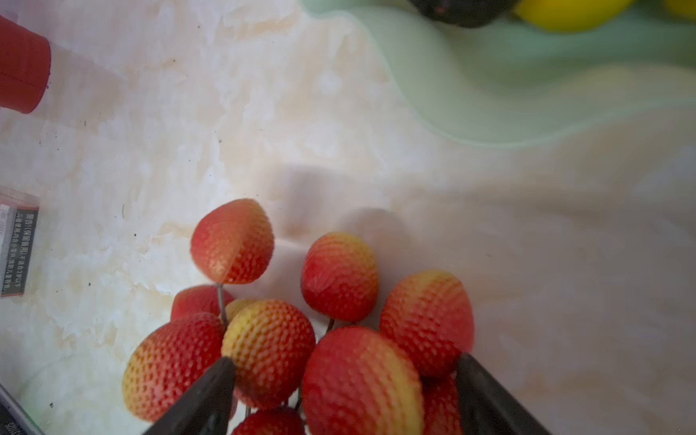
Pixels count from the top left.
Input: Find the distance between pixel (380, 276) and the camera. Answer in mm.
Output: Roughly 138mm from the viewpoint.
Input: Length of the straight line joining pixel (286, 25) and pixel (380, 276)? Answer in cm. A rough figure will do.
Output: The distance is about 16cm.
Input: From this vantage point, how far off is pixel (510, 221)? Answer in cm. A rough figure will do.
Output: Around 12cm.
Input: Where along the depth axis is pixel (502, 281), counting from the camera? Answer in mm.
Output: The depth is 117mm.
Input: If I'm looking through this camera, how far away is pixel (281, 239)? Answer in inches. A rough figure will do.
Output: Maybe 6in.
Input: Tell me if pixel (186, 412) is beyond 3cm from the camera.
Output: yes
